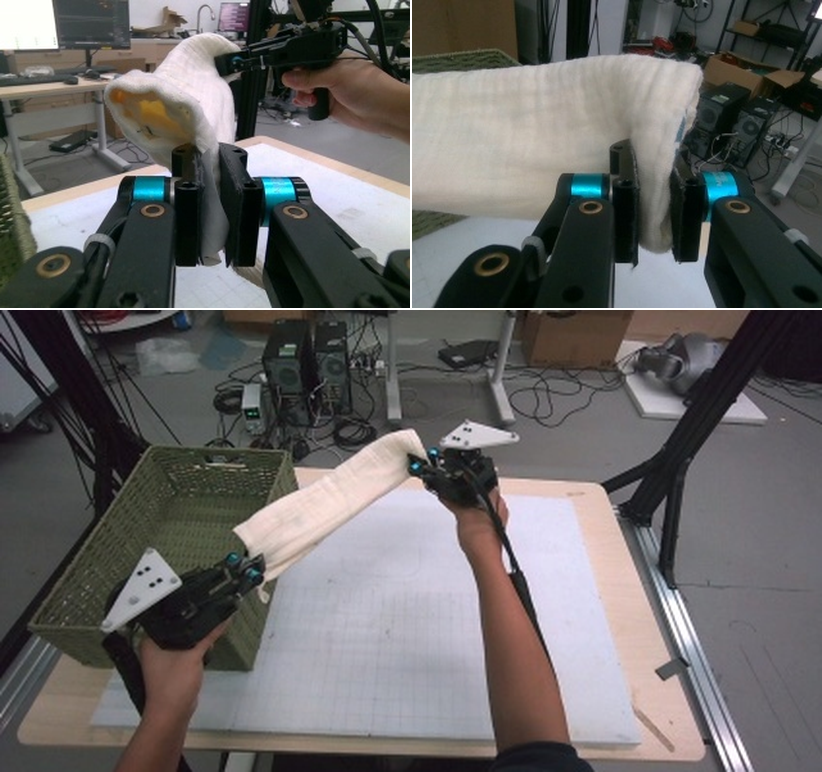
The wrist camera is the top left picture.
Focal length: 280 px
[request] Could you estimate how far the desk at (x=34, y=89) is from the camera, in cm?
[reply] About 130.7 cm.
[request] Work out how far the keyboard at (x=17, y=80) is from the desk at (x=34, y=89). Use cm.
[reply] About 16.2 cm.
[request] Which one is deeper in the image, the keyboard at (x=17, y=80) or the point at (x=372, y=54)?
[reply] The keyboard at (x=17, y=80).
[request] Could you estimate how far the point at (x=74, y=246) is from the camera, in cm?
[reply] About 36.1 cm.
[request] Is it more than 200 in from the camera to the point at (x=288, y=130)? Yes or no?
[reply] No.
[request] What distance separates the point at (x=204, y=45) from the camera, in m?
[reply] About 0.319 m.
